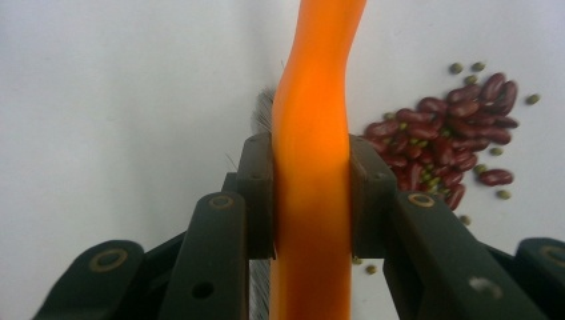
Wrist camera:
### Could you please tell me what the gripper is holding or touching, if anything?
The gripper is holding a long, smooth orange object that looks like a handle.

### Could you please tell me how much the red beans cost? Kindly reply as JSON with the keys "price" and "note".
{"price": null, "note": "The price can't be told from the photo."}

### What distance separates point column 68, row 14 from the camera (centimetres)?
14.8 cm

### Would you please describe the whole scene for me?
A dark gripper holds a long orange object, with some dark bristles showing behind it, over a plain pale surface. To the right is a loose pile of dark red beans mixed with small, round greenish ones, and a few of these are scattered around the pile.

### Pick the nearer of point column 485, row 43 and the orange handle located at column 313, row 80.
the orange handle located at column 313, row 80

